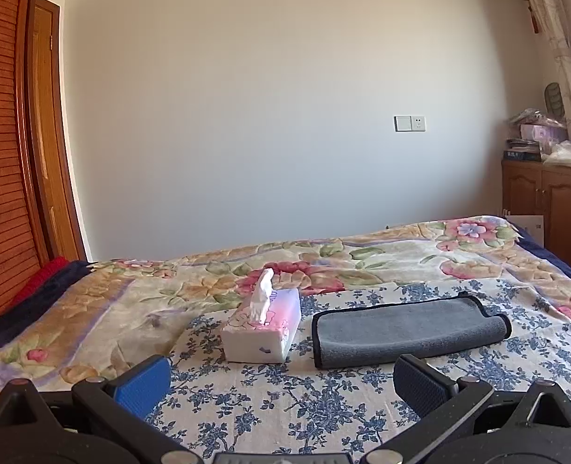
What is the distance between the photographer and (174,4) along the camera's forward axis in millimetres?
1570

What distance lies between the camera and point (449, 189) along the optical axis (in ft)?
5.844

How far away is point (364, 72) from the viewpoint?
5.462 ft

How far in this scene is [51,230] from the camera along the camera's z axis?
34.31 inches

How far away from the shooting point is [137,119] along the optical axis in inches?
67.34

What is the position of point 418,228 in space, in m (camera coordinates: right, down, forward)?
(0.429, -0.018, 1.073)

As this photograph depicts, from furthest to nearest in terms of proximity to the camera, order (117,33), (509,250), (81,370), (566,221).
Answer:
(117,33) → (566,221) → (509,250) → (81,370)

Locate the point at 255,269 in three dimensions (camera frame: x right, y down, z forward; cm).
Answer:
(-8.0, 10.1, 94.0)

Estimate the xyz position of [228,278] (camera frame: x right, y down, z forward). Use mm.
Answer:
(-150, 121, 905)

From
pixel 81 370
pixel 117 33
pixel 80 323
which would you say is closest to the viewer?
pixel 81 370

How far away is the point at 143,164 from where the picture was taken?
176.6 cm

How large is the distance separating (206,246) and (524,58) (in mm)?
2258

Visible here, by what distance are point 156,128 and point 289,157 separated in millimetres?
733

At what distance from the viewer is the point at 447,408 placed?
7.4 centimetres

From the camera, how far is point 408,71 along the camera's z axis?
1.654 metres

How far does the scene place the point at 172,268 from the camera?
101.1 cm

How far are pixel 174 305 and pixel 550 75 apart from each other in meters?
2.323

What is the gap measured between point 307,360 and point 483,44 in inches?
81.55

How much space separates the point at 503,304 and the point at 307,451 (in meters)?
0.457

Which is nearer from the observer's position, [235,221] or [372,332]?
[372,332]

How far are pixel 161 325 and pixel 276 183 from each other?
1.232m

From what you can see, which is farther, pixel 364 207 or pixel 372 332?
pixel 364 207

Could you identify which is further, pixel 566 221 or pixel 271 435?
pixel 566 221
